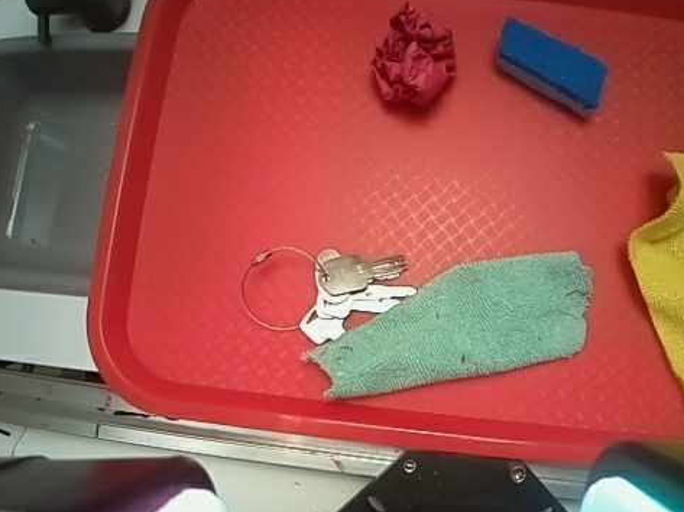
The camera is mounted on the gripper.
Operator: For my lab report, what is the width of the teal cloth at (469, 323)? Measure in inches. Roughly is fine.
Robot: 3 inches
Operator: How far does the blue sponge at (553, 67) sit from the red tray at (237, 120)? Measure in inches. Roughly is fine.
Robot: 8 inches
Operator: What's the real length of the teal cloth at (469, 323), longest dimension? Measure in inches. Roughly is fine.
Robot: 7 inches
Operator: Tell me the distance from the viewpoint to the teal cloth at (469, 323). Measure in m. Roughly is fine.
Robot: 0.30 metres
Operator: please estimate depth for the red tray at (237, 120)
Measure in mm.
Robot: 320 millimetres
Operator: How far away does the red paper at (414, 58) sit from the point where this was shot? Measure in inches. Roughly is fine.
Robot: 12 inches
